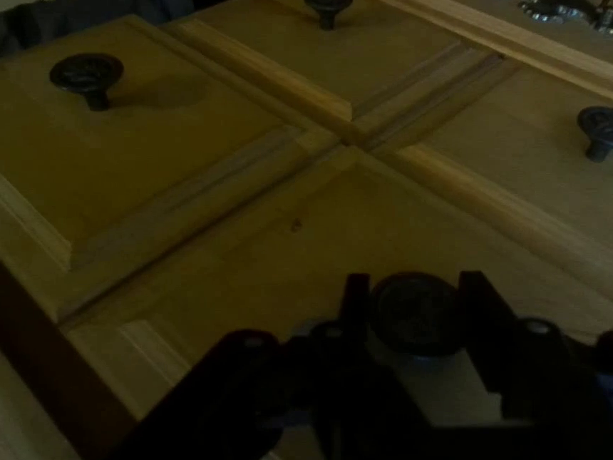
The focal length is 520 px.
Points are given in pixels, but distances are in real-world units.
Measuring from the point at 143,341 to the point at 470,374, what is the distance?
10.3 cm

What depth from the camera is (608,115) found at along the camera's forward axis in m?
0.239

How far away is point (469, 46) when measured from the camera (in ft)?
1.057

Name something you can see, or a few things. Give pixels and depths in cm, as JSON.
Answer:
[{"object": "round dark knob", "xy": [414, 317], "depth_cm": 14.7}]

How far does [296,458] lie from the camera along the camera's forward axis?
0.498ft

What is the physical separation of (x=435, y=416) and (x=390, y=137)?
0.151 meters

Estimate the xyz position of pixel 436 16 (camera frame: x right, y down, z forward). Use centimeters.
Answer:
(8.7, -14.3, 35.0)

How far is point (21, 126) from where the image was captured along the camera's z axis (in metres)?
0.242

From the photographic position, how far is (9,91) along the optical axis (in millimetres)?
262

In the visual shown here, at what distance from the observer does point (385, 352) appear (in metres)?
0.148

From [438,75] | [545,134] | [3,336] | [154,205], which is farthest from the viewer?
[438,75]

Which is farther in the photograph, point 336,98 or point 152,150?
point 336,98

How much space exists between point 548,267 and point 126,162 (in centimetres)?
17.5

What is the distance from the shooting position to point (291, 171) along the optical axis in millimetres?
226

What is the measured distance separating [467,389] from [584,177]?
5.35 inches

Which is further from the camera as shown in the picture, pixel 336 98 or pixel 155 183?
pixel 336 98

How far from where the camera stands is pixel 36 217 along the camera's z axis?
0.201 metres

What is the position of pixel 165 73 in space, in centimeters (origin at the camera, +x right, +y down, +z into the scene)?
(-7.4, -8.2, 27.7)
